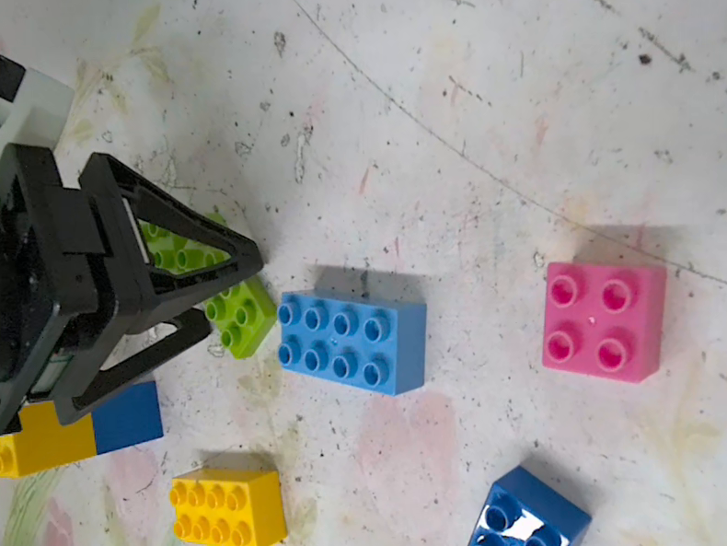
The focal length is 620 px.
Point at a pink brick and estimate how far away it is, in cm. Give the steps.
Pixel: (605, 301)
Opposite edges: (546, 318), (661, 326)
Span in pixels = √((661 - 546)² + (326 - 318)²) = 115 px
Real span ≈ 3.4 cm
Depth = focal length · real span / span in pixels = 620 · 3.4 / 115 = 18.3 cm
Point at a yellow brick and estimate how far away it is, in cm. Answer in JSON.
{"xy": [225, 501], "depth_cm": 30.4}
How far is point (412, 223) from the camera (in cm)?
24.7
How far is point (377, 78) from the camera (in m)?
0.250
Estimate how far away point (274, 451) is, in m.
0.309
